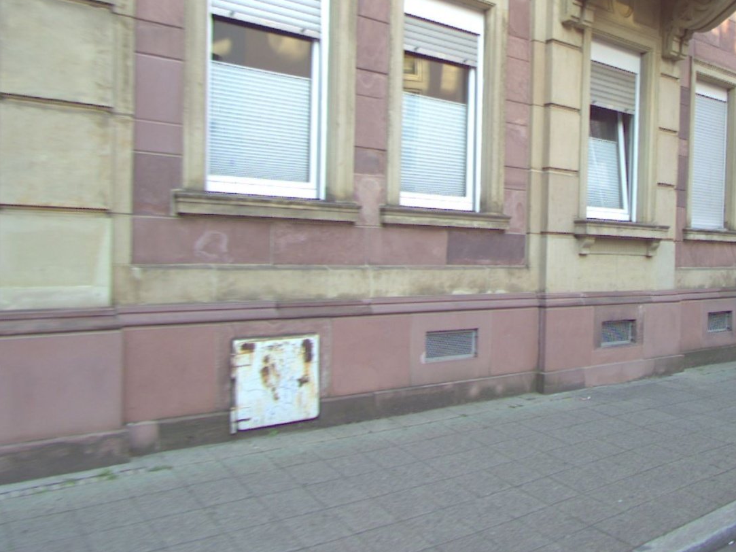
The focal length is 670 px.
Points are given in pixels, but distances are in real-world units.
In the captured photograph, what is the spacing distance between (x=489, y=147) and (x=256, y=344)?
9.47ft

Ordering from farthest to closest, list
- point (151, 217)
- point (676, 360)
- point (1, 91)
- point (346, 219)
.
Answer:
point (676, 360) > point (346, 219) > point (151, 217) > point (1, 91)

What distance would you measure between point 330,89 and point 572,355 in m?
3.41

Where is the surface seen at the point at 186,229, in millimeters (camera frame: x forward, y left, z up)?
(4664, 1223, 306)

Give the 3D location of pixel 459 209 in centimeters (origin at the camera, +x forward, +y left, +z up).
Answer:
(590, -82, 57)

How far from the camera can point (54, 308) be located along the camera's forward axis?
410 cm

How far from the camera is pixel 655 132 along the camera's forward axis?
7.30m

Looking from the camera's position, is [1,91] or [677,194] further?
[677,194]

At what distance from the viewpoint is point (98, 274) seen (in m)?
4.25

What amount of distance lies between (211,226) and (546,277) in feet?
10.9

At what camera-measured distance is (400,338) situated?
5548 millimetres

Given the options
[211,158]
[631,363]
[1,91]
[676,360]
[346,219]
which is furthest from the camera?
[676,360]

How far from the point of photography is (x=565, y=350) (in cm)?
652

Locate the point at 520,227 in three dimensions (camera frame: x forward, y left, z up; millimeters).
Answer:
(6428, -1488, 455)

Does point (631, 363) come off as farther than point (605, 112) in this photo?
No

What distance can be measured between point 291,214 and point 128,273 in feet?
4.01

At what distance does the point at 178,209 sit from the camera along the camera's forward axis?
4631 millimetres

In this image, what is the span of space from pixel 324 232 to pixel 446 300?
1.26 metres

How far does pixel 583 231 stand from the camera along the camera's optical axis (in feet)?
21.8

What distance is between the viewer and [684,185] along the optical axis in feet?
26.0

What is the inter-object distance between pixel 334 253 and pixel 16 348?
2.25 m

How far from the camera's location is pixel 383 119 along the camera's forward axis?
18.0ft

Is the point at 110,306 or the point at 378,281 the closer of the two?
the point at 110,306
